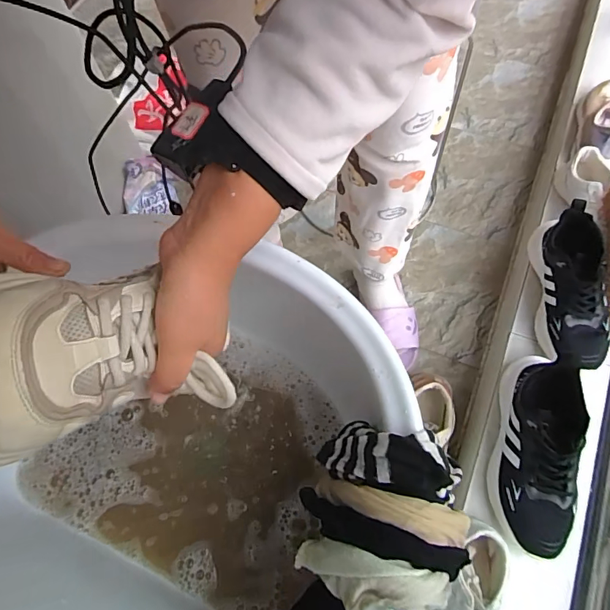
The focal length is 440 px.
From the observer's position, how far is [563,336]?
69.4cm

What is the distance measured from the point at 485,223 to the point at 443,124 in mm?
488

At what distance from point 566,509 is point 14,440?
0.65 meters

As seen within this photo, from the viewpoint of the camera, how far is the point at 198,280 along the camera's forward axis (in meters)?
0.28

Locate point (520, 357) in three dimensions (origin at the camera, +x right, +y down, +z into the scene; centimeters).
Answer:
(35.5, 8.6, 73.0)

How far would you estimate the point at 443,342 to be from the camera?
0.88 meters

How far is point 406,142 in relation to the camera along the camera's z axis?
55.4 cm

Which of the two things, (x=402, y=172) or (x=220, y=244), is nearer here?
(x=220, y=244)

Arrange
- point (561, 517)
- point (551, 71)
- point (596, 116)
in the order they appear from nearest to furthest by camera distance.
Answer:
point (561, 517)
point (596, 116)
point (551, 71)

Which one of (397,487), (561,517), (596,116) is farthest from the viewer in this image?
(596,116)

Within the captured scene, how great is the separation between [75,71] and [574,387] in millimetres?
943

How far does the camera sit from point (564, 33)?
120.4 centimetres

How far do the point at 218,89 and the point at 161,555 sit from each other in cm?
49.3

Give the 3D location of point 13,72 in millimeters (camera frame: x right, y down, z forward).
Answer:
(-437, -348, 666)

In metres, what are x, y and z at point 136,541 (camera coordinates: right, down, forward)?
(-0.196, 0.275, 0.518)

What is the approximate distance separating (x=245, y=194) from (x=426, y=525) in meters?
0.26

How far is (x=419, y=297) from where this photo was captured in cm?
92.9

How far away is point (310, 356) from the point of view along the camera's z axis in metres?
0.61

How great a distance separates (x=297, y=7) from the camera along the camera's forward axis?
0.855ft

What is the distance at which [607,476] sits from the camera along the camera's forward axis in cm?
63.2

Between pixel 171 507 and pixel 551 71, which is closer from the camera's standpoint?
pixel 171 507

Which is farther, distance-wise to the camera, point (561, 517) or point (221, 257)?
point (561, 517)

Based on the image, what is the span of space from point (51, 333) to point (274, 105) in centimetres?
18.0
